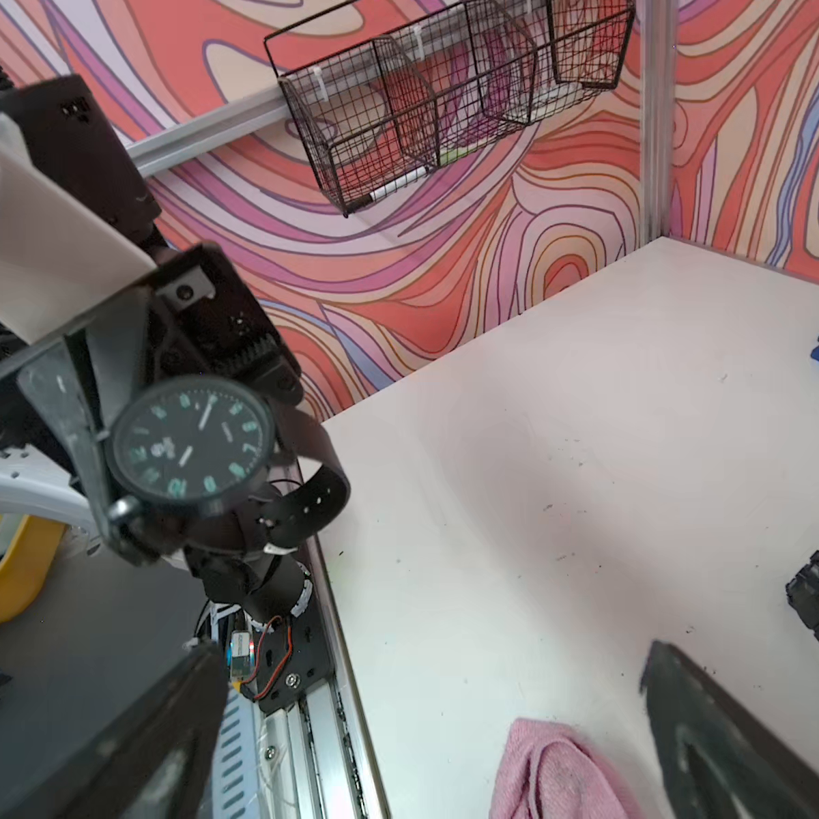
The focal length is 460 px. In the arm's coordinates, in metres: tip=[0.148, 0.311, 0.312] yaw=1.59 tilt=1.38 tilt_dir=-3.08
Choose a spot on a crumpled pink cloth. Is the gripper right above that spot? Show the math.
Crumpled pink cloth: pixel (557, 772)
Where the gripper would land: below the picture
Gap right in the picture ≈ 0.014 m
Gap up in the picture ≈ 0.055 m
Picture right, in the arm's axes = (cos(yaw), sin(yaw)) = (cos(1.59), sin(1.59)) = (-0.019, 1.000)
Picture up, in the arm's axes = (-sin(yaw), cos(yaw)) = (-1.000, -0.019)
Move = gap right * picture right + gap up * picture up = 0.014 * (-0.019, 1.000) + 0.055 * (-1.000, -0.019) = (-0.055, 0.013) m
Target = tip + move = (0.148, 0.311) + (-0.055, 0.013) = (0.093, 0.324) m
Distance to move = sqrt((-0.055)^2 + 0.013^2) = 0.057 m
Lined up (within 0.02 m)? 0.057 >= 0.02, so no
